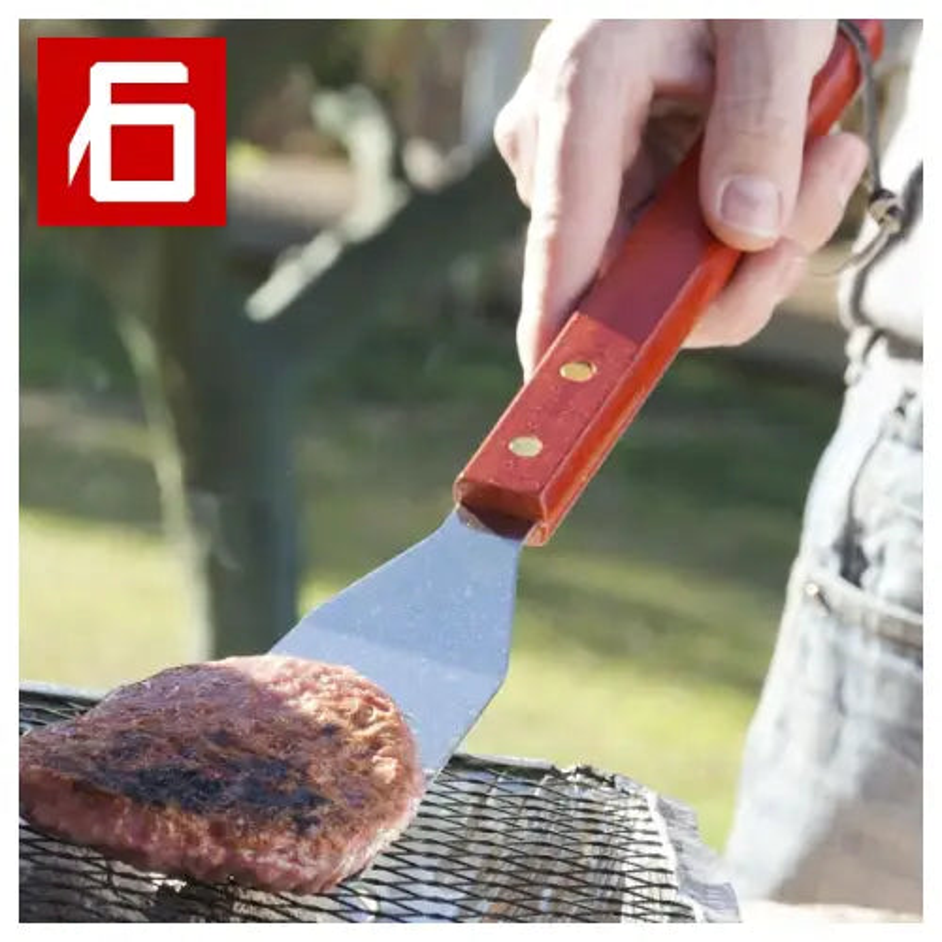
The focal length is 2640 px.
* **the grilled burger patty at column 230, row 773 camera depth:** 75.6 cm.
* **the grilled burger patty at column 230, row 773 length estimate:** 11.5 cm.
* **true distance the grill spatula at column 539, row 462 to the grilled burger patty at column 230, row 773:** 14.2 cm.
